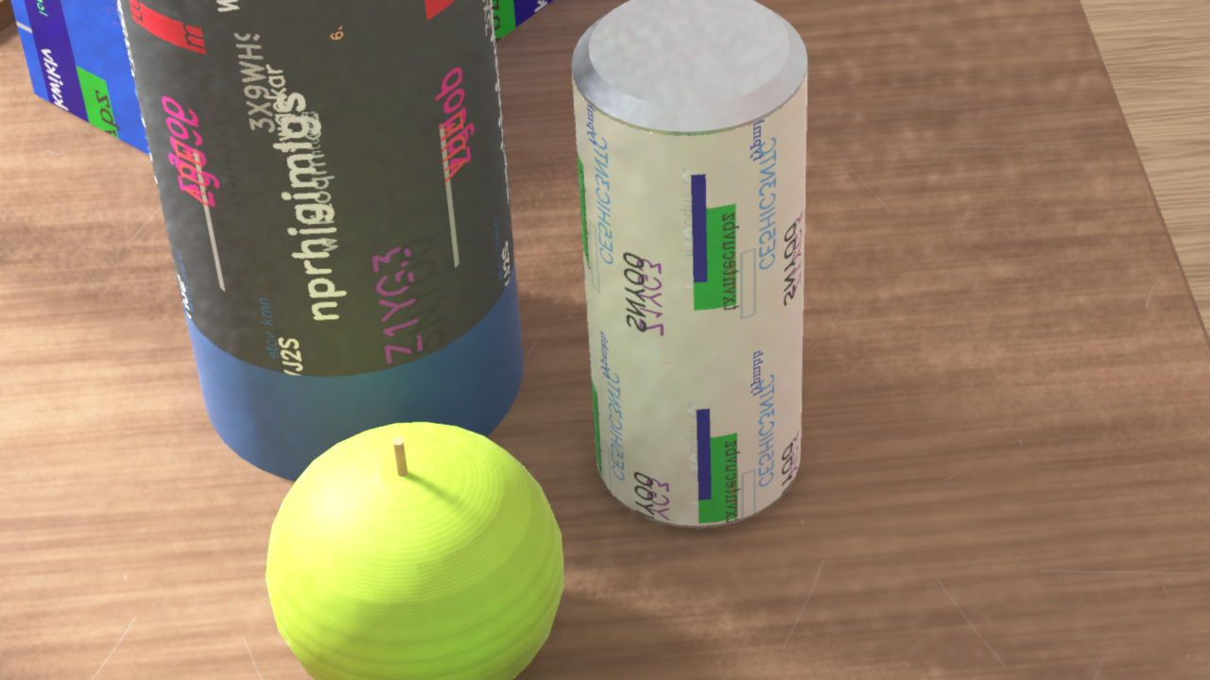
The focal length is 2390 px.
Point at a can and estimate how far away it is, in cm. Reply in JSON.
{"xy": [694, 253], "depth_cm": 54.2}
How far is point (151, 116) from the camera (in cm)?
56.8
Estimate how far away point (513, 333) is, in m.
0.636
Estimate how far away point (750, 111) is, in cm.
52.1
